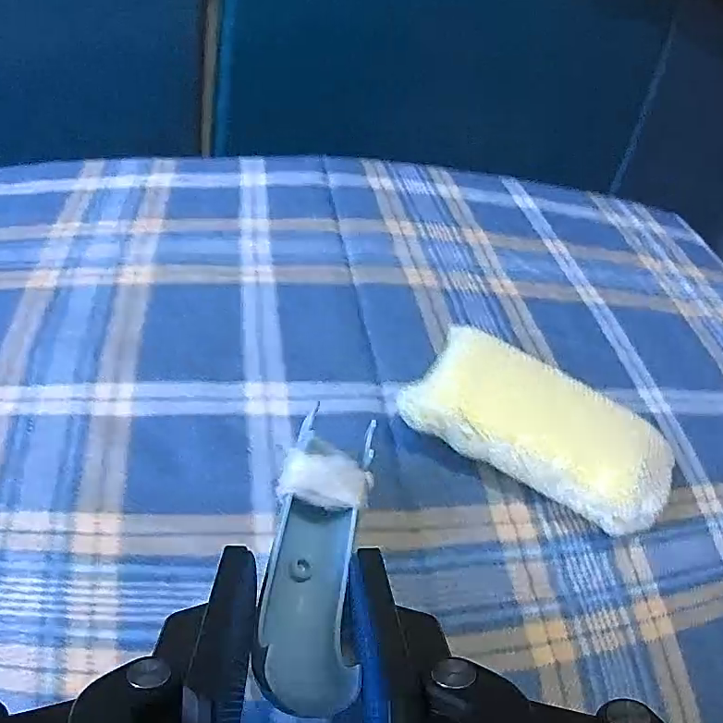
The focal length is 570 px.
Would pushing the white cotton wad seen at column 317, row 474 to the right, as seen from the camera, move it toward the sponge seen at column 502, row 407?
A) no
B) yes
Answer:
B) yes
If a laser pointer's dot moved from the white cotton wad to the sponge on a screen displaying this picture, would it travel left or right?
A) right
B) left
Answer:
A) right
Would the gripper need to open wider for the white cotton wad than for the sponge?
A) no
B) yes
Answer:
A) no
Suppose the right arm holds the white cotton wad and the left arm holds the sponge, each across its width. Which arm has its fingers closer together, right arm or left arm?
A) left arm
B) right arm
Answer:
B) right arm
